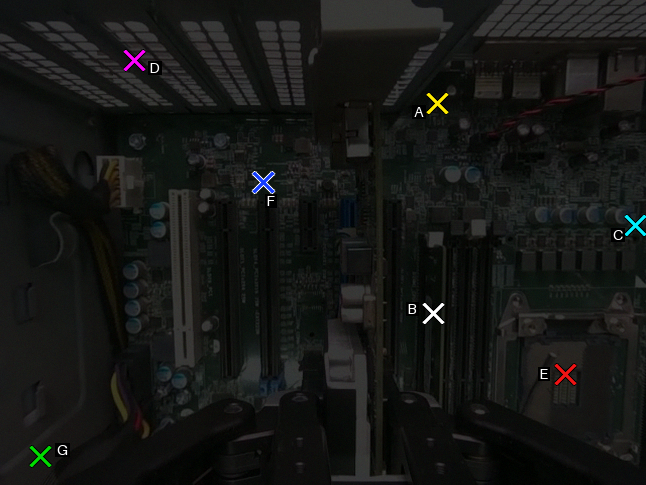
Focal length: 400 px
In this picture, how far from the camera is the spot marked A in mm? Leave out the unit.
198
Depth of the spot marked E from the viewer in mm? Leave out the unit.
210
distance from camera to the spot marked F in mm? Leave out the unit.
200
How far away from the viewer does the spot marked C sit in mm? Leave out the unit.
205
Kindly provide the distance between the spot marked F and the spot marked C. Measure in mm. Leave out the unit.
194
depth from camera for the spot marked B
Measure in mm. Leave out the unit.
187
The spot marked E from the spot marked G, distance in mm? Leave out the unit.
246
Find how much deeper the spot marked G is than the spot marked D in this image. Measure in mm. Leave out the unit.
24
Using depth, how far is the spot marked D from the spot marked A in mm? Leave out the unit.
139
